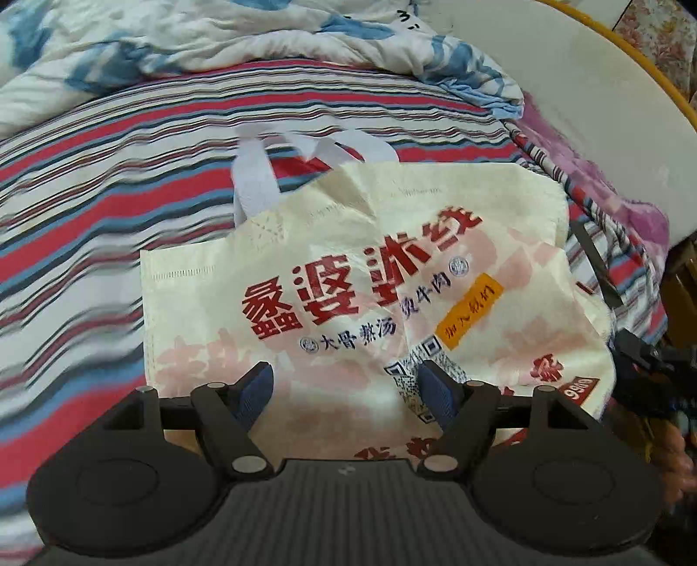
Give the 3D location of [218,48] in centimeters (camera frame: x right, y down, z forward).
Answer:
(-21.9, -39.8, 38.9)

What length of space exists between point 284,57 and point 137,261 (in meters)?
0.489

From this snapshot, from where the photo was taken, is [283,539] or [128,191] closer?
[283,539]

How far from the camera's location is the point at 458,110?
52.4 cm

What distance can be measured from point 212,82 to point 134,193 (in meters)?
0.259

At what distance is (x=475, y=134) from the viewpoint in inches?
18.71

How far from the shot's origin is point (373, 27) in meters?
0.499

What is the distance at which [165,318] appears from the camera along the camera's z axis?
166mm

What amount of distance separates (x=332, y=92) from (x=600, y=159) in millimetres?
754

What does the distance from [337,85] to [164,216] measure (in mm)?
368

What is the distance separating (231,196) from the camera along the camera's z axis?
25.5 cm

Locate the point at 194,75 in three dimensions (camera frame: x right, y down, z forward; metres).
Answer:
(-0.241, -0.332, 0.375)

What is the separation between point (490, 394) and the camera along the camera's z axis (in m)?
0.091

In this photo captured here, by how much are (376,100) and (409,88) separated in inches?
4.96

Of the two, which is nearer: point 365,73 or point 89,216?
point 89,216

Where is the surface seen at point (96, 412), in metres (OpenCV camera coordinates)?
(-0.139, 0.066, 0.127)

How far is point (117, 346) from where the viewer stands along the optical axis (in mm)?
155

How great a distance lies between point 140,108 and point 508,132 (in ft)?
2.080

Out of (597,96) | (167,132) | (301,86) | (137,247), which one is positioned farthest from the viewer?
(597,96)

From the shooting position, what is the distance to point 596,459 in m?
0.049

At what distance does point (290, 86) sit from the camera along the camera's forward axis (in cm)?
40.4

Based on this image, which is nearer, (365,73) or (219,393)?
(219,393)

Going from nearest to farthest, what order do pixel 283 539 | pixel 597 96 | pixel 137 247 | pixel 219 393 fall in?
pixel 283 539
pixel 219 393
pixel 137 247
pixel 597 96
